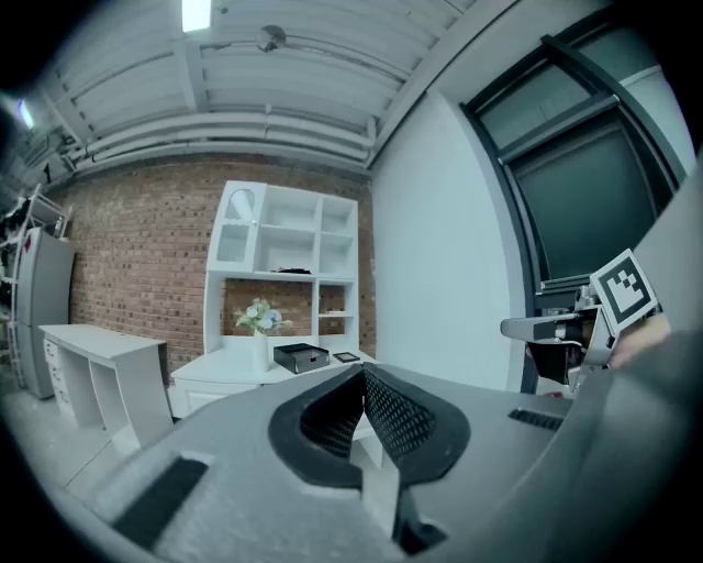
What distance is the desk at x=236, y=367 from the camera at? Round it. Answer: The camera is 65 cm from the desk at x=236, y=367.
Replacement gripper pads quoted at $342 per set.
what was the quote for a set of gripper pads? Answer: $342 per set
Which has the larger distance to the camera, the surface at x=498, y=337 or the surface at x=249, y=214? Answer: The surface at x=249, y=214 is further away.
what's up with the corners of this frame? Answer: Dark, from fisheye vignetting
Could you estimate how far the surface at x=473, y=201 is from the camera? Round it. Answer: The surface at x=473, y=201 sits about 67 cm away.
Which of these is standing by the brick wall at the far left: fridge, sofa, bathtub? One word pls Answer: Fridge
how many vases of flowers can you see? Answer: There is one vase of flowers.
